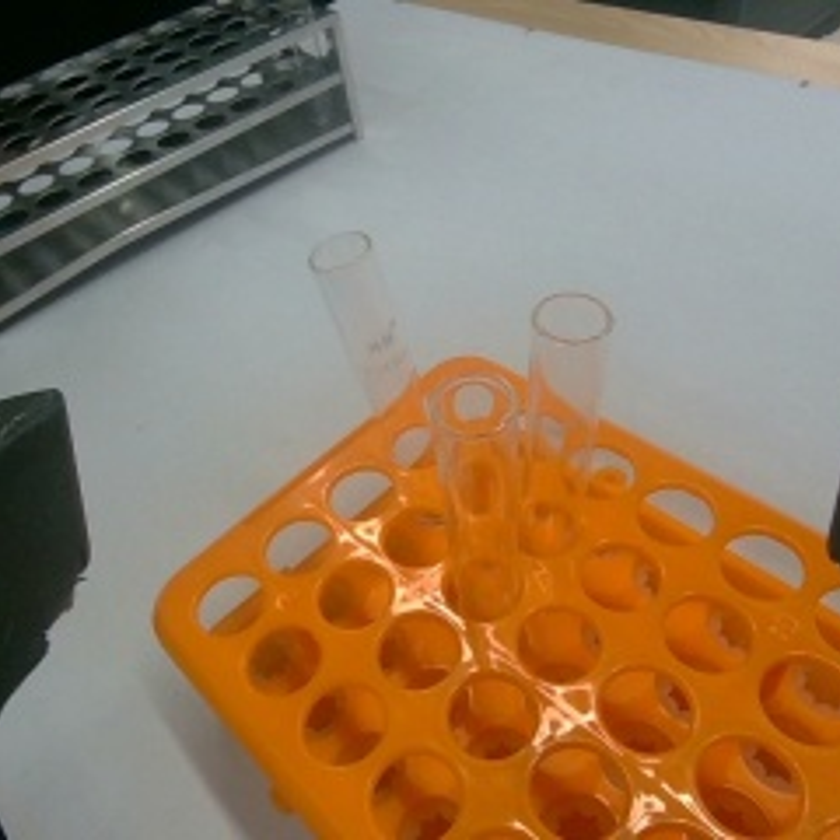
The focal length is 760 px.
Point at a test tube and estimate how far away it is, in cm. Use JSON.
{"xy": [344, 257], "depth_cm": 16.9}
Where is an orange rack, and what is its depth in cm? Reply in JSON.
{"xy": [684, 705], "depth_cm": 15.7}
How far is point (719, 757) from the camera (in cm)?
14.8
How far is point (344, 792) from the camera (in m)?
0.15
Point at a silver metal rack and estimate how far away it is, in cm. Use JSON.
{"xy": [64, 166], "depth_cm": 39.0}
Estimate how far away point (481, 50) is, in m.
0.52
